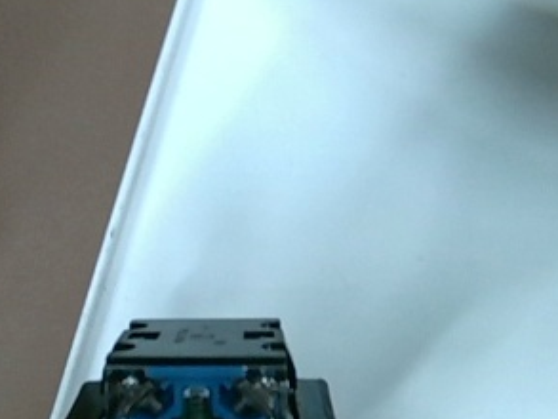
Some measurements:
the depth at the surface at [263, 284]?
31.3 centimetres

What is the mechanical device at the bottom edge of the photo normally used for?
Gripping and picking things up

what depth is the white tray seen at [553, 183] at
31.0 centimetres

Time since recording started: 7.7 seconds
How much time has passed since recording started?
7.7 seconds have passed since recording started.

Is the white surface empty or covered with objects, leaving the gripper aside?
Empty, as far as visible

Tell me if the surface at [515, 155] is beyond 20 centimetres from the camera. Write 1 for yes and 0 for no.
1

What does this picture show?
A black and blue gripper is at the bottom of the view, over a plain white surface with a raised edge, with a brown area to the left.

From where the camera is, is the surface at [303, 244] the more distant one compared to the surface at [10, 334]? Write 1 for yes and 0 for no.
0

